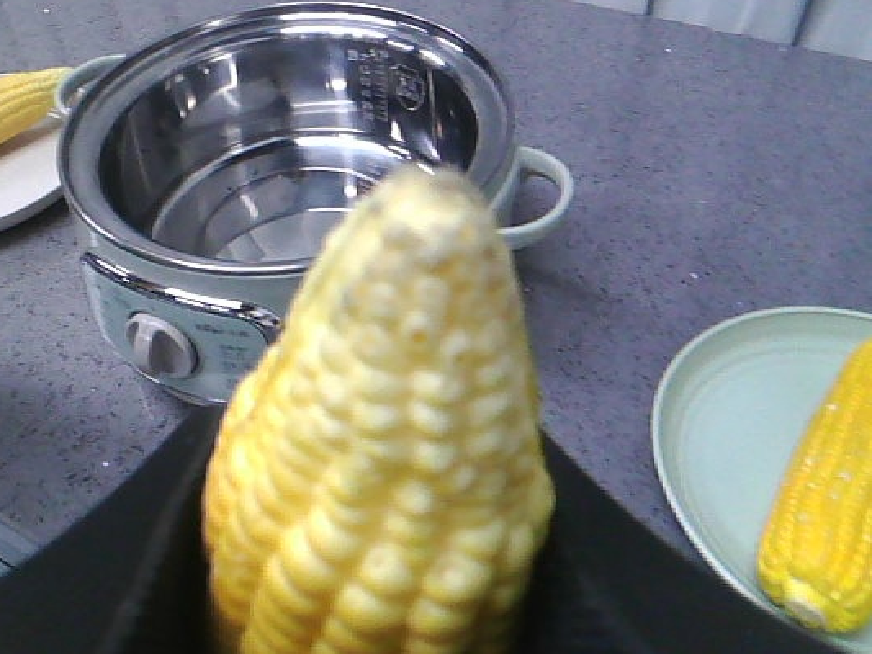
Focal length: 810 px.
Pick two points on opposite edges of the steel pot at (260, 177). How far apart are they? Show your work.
Physical span ~ 24.0 cm
Edges: (84, 268), (484, 62)
Span in the image = sqrt((484 - 84)**2 + (268 - 62)**2) = 450 px
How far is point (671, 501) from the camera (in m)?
0.383
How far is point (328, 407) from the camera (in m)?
0.079
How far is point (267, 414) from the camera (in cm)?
8.6
